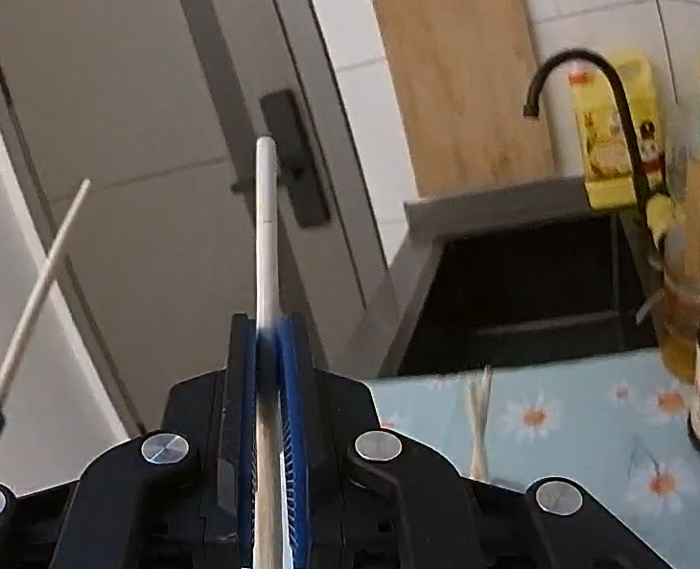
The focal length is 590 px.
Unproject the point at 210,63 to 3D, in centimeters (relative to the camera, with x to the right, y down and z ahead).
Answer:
(-27.0, -43.1, 108.3)

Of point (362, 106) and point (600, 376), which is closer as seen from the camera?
point (600, 376)

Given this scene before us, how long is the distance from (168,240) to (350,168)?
484 millimetres

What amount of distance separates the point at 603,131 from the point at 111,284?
1.191 meters

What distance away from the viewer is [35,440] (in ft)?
4.712

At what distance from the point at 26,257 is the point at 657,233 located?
1.484 m

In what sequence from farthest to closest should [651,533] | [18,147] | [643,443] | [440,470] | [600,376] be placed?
[18,147] > [600,376] > [643,443] > [651,533] > [440,470]

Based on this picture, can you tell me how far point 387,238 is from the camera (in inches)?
45.04

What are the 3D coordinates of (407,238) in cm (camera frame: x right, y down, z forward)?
(10.2, -8.0, 105.1)

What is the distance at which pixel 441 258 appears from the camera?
0.946m

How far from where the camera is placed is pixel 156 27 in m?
1.076

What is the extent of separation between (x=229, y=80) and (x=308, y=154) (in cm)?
21.4

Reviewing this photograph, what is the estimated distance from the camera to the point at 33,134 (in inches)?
50.88

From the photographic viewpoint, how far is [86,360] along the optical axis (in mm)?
1592

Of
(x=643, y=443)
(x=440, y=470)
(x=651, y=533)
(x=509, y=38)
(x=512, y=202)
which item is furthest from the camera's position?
(x=512, y=202)

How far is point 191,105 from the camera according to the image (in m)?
1.137

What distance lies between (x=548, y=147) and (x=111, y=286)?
3.579ft

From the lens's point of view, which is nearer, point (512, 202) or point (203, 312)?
point (512, 202)

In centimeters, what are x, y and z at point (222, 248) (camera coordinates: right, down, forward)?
(-27.8, -7.6, 127.9)

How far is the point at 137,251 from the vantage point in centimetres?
135.9

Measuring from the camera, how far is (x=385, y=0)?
2.971 feet

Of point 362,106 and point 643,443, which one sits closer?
point 643,443

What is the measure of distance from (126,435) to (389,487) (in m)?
1.805
